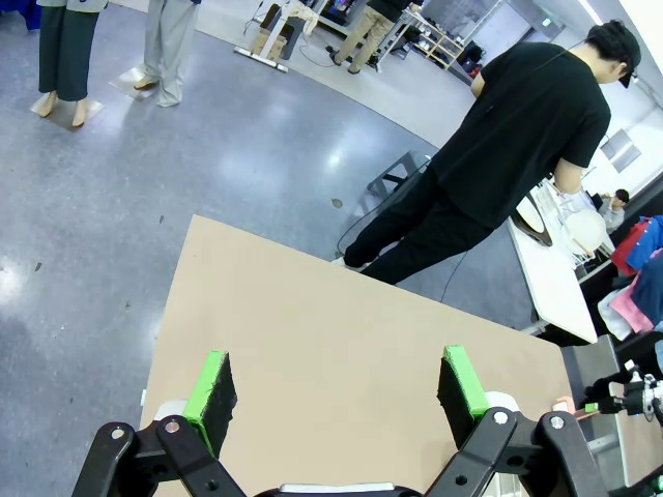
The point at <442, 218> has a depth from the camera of 1.184 m.
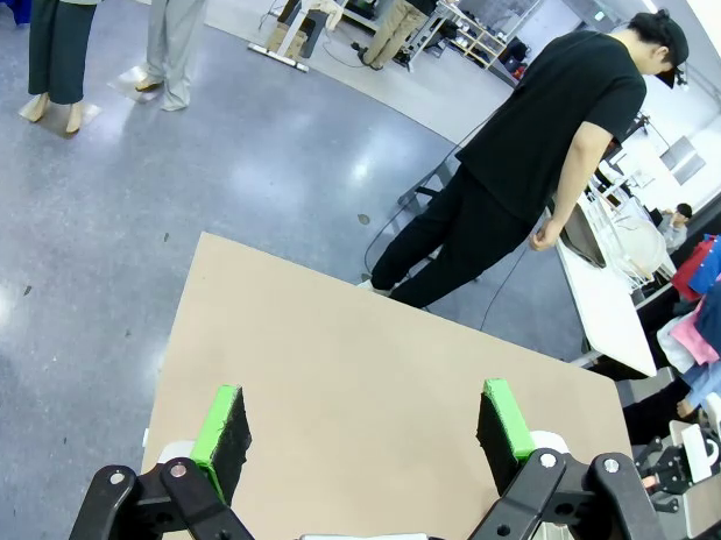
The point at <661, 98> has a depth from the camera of 4.351 m.
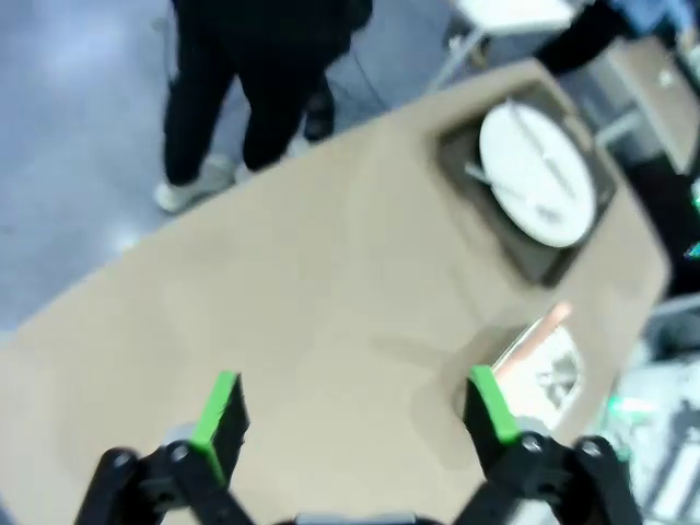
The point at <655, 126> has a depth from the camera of 1.161 m.
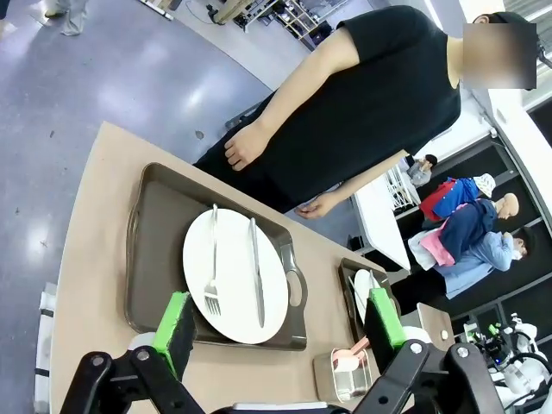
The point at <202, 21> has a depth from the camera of 2.889 m.
